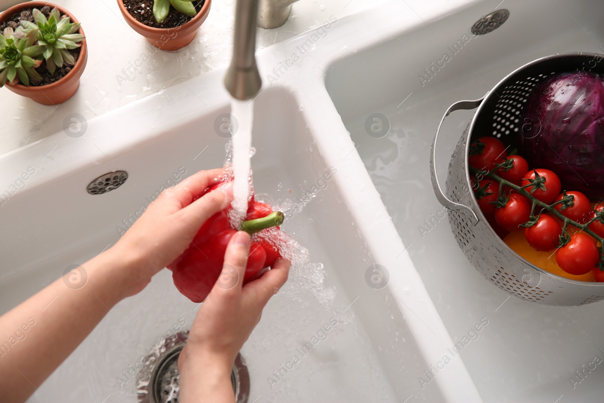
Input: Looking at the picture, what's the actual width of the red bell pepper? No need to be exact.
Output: 0.08 m
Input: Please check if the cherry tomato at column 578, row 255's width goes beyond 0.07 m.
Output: no
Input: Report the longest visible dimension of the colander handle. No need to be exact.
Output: 0.09 m
